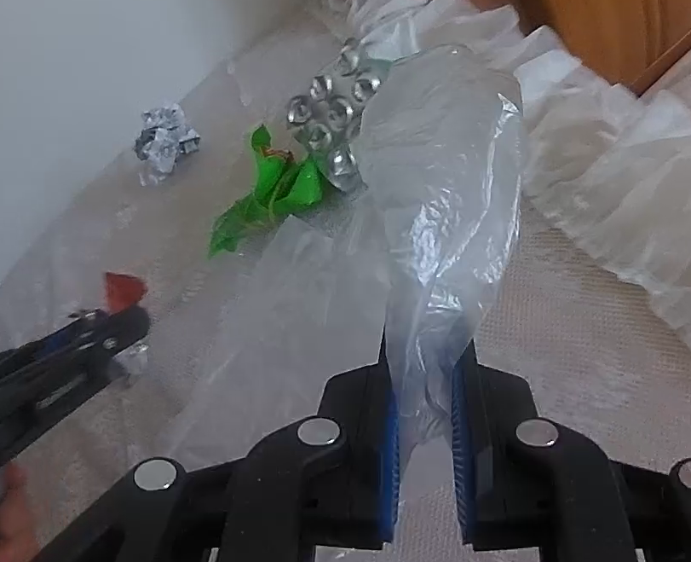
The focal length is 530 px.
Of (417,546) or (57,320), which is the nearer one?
(417,546)

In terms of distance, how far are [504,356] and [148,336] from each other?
0.259m

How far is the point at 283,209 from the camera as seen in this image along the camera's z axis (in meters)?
0.321

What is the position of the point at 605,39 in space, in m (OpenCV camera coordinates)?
(0.308, -0.285, 0.525)

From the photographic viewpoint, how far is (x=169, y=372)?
34.4 cm

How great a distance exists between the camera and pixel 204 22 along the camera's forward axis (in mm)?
523

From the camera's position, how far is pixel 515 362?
0.233 meters

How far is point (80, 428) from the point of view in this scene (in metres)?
0.364

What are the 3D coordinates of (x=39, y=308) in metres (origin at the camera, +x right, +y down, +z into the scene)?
(-0.326, 0.040, 0.492)

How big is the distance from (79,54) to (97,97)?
0.056 meters

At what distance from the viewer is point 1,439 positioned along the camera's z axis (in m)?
0.166

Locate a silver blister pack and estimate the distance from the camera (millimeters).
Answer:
[331, 117], 305 millimeters

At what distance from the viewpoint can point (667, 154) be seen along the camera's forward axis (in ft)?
0.717

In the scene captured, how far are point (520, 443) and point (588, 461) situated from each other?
11 millimetres

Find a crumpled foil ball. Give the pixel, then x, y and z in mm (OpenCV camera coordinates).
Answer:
[164,142], at (-163, -116, 438)

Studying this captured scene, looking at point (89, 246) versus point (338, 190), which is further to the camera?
point (89, 246)

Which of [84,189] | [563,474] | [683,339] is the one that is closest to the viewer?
[563,474]

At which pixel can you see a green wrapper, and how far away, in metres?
(267,194), 0.326 metres

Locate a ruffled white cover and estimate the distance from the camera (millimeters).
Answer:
(682, 185), 208 millimeters

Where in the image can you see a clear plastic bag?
[452,169]

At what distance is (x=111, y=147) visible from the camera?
1.872 ft

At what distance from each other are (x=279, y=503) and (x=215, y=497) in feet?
0.048
